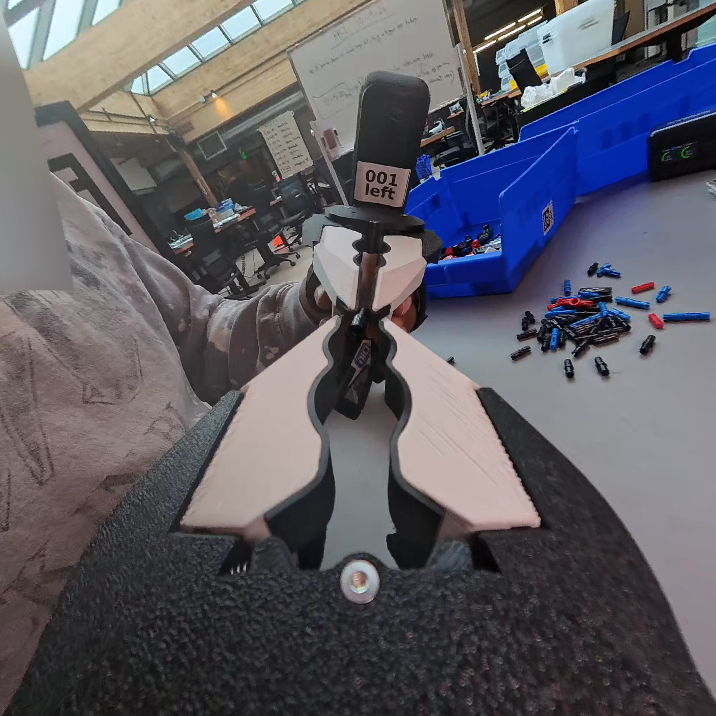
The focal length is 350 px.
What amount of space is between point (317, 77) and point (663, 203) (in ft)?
7.61

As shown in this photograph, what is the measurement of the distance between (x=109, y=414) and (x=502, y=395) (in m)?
0.27

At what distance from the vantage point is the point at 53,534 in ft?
0.64

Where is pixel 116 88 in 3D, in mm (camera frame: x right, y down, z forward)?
(-3188, -3579, 4681)

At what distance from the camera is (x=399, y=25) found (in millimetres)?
1935

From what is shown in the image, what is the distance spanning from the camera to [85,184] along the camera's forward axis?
0.64m

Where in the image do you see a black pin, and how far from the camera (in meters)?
(358, 321), 0.148 meters

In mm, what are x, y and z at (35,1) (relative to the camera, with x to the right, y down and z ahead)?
(-3667, -4068, 4039)

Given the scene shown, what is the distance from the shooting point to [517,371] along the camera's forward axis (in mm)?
268

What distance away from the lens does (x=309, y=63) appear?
6.707 feet

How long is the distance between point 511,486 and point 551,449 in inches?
0.62

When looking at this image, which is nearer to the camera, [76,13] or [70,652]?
[70,652]

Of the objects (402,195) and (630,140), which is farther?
(630,140)

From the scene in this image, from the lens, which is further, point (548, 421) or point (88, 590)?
point (548, 421)

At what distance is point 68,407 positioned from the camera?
0.724ft

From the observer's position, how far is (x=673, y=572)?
0.14 metres

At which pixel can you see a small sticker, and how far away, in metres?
(355, 371), 0.149 metres

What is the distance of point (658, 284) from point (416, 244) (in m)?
0.22

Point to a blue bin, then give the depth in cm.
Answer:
[534, 217], 38.2 cm

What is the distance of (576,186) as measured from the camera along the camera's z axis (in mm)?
496
